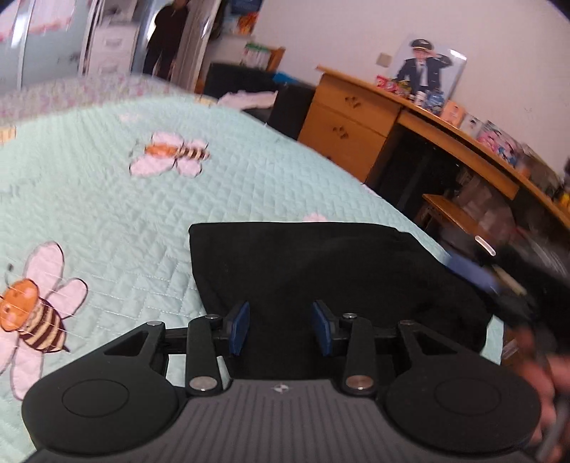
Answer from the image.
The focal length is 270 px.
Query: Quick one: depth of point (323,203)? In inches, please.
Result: About 15 in.
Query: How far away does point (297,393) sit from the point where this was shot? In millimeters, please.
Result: About 57 mm.
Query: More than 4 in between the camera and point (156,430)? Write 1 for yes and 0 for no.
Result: 0
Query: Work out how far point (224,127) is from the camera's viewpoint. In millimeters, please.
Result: About 519 mm.
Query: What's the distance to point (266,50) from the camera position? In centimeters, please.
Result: About 159 cm.
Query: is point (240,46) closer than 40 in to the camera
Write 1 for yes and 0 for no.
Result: 0
